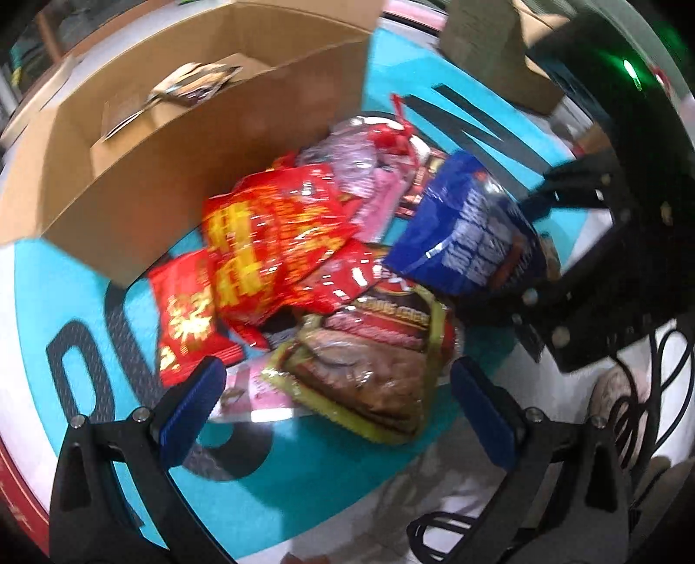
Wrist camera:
Input: Can you see whether point (115, 301) or the red snack bags located at (269, 234) is farther from the camera?
Output: point (115, 301)
Input: Next: point (252, 311) or point (117, 319), which is closer to the camera?
Output: point (252, 311)
Input: Find the distance between point (282, 457) and the camera.
Output: 125mm
Input: Can you tell how far the gold-edged nut packet located at (374, 373) is from the camera?
Output: 120mm
Input: Tell me the distance from the viewpoint to point (457, 452).
Output: 131mm
Input: Let me know the depth of point (242, 333).
Output: 133mm
Input: Depth of point (487, 252) from the viewer?
Output: 118mm
